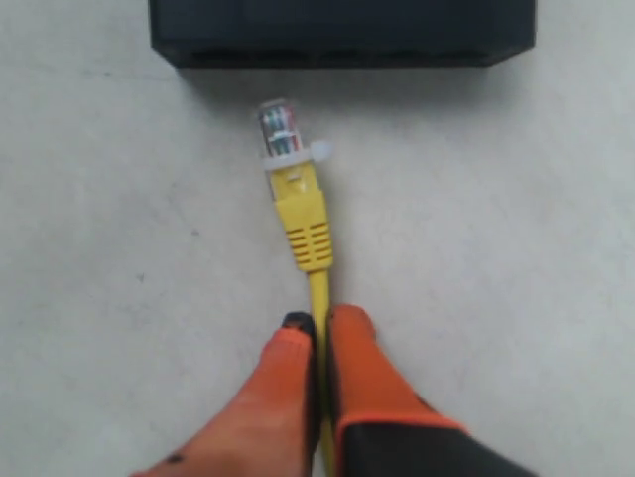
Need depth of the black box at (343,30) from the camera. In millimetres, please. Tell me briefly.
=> The camera sees the black box at (343,30) at a depth of 98 mm.
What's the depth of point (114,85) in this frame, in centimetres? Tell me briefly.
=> Seen from the camera, point (114,85) lies at a depth of 12.0 cm.
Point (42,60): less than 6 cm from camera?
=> No.
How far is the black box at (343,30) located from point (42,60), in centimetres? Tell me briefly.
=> Measured in 3D, the distance from the black box at (343,30) to point (42,60) is 7.4 cm.
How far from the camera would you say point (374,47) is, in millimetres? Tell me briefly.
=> The estimated depth of point (374,47) from the camera is 100 mm.
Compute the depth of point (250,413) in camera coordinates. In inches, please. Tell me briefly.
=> From the lens, point (250,413) is about 2.9 in away.
